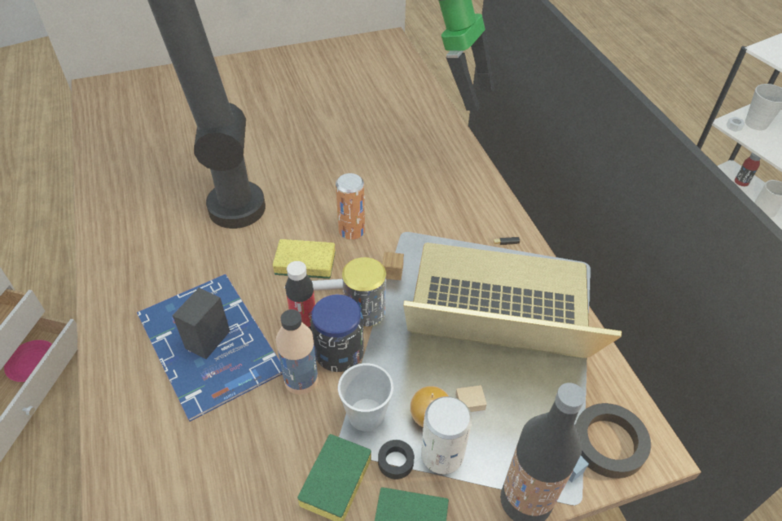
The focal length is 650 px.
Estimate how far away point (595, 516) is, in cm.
181.3
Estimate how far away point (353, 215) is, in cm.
124.6
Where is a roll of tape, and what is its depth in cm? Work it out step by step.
Pixel: (628, 425)
Edges: (607, 403), (621, 477)
Span in pixels = sqrt((621 - 607)^2 + (477 - 403)^2) = 75 px
True span ≈ 11.5 cm
Distance = focal length * true span / span in pixels = 650 * 11.5 / 75 = 99.7 cm
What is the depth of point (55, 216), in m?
2.56
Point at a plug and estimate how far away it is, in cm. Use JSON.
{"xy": [507, 241], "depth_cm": 129.0}
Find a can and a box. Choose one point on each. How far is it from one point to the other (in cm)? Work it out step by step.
Can: pixel (445, 435), depth ≈ 89.1 cm
Box: pixel (201, 322), depth ≈ 104.4 cm
Gap across the image ≈ 40.2 cm
Depth gap = 104.4 - 89.1 = 15.3 cm
Straight-line distance = sqrt(gap across the image^2 + depth gap^2) = sqrt(40.2^2 + 15.3^2) = 43.0 cm
